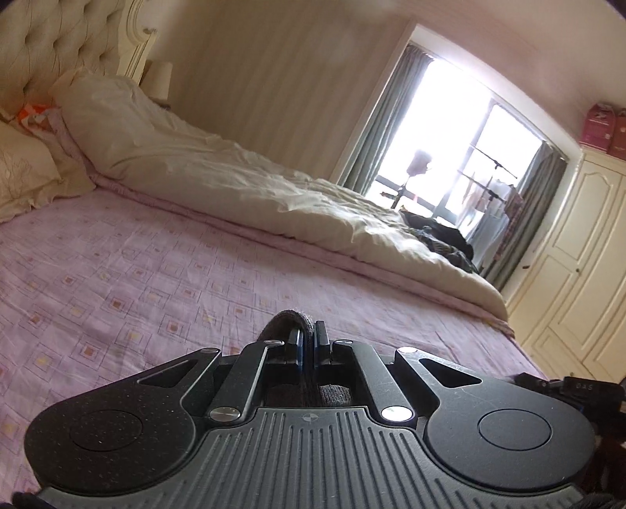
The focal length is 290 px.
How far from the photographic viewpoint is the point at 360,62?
6.009ft

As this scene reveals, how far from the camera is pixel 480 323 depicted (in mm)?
876

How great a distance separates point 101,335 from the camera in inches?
10.19

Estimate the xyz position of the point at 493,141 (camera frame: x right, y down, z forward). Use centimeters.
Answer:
(187.7, -121.4, 235.4)

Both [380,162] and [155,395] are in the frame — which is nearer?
[155,395]

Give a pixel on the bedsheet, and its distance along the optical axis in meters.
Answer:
[137,274], 0.383 meters

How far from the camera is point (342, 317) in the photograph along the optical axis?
0.54 m

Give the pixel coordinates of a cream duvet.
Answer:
(254, 188)

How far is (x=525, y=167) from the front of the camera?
7.760ft

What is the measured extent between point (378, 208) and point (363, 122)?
0.96 metres

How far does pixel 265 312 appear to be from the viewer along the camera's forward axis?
456 mm

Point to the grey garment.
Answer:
[289, 322]

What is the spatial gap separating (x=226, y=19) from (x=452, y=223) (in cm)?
293.7

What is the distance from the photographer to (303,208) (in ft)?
2.42

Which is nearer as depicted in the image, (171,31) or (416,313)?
(416,313)

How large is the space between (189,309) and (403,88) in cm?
268.6

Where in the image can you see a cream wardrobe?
(567,274)

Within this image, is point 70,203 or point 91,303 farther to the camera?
point 70,203

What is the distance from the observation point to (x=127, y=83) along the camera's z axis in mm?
690

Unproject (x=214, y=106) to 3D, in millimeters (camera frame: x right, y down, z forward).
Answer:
(-786, -1274, 2080)

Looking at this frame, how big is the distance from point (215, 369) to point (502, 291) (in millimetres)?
3282
